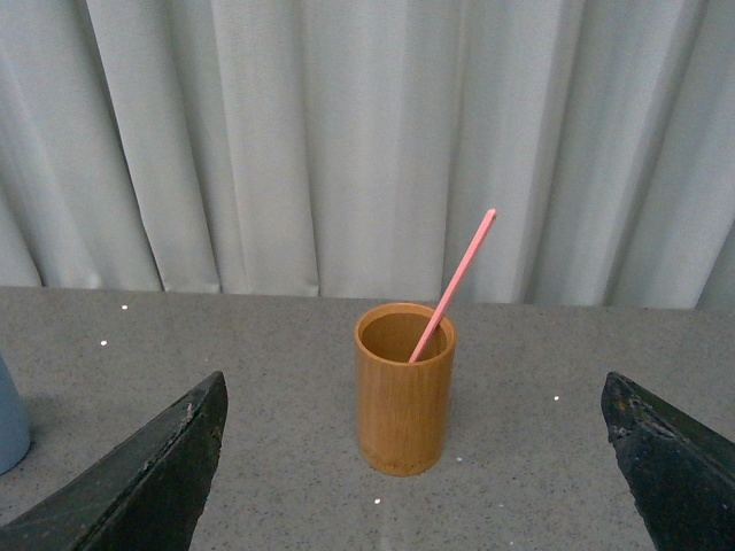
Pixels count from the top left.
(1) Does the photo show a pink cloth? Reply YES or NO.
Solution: NO.
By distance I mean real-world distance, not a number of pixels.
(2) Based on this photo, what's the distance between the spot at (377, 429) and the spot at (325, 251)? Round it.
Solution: About 31 cm.
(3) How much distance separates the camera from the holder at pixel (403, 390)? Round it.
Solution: About 34 cm.
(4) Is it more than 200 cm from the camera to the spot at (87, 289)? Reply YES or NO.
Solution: NO.
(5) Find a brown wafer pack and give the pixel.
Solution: I don't see any brown wafer pack in this image.
